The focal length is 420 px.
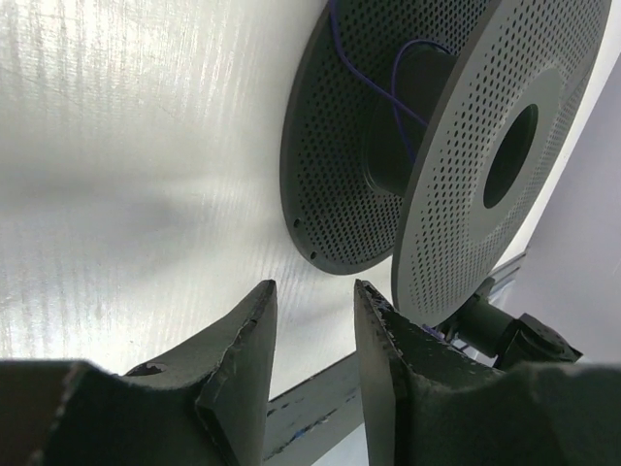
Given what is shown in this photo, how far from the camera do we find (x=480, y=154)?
17.2 centimetres

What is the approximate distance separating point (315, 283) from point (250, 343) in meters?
0.17

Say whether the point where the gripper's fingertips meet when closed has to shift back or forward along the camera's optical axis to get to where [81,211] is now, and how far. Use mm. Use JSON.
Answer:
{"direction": "back", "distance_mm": 20}

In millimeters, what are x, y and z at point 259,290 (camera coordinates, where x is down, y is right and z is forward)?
(17, -15, 126)

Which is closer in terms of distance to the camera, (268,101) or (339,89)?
(268,101)

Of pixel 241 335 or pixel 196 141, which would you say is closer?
pixel 241 335

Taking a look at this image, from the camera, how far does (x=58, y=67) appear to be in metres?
0.11

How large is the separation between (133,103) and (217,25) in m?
0.04

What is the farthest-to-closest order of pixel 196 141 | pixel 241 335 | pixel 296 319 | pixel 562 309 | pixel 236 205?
1. pixel 562 309
2. pixel 296 319
3. pixel 236 205
4. pixel 196 141
5. pixel 241 335

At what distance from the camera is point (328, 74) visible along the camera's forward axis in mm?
179

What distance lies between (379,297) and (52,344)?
0.358 feet

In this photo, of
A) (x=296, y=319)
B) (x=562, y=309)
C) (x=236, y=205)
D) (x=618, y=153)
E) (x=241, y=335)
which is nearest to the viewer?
(x=241, y=335)

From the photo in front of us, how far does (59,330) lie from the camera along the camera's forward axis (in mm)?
141

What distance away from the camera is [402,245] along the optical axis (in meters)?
0.15

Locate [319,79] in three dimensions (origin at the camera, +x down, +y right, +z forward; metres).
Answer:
(-0.064, 0.004, 0.176)

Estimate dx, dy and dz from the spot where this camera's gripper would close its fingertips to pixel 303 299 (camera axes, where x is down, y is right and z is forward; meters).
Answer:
(0.019, -0.007, 0.100)

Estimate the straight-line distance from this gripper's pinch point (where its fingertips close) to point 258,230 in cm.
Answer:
5.7

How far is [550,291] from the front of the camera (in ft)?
2.45

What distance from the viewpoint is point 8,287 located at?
123 millimetres

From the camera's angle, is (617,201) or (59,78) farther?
(617,201)

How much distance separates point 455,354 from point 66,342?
129mm

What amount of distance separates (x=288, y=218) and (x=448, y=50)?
0.13m

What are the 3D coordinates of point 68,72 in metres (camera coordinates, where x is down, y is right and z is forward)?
(-0.042, -0.063, 0.111)

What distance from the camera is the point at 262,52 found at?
0.504ft

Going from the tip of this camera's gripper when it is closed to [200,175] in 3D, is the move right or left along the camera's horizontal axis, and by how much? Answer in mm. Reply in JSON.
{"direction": "left", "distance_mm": 43}

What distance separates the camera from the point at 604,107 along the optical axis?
26.31 inches

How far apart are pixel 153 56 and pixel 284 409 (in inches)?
9.69
